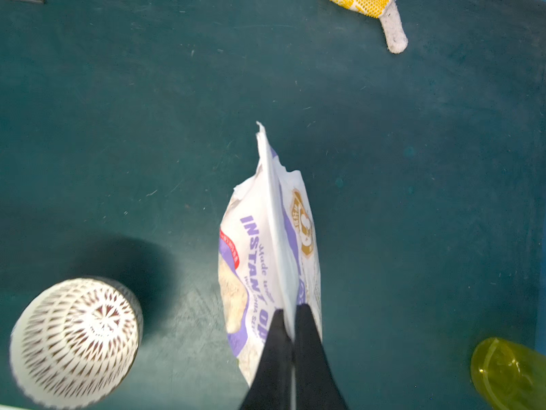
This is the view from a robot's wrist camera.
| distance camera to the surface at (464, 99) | 35 cm |
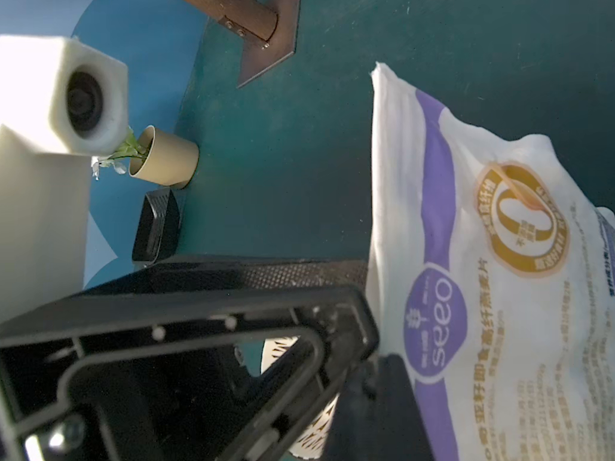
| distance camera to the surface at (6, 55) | 12 cm |
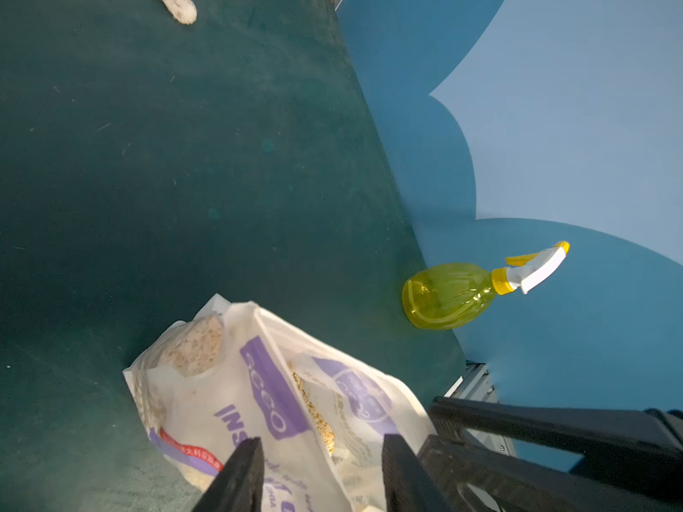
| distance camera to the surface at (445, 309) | 42 cm |
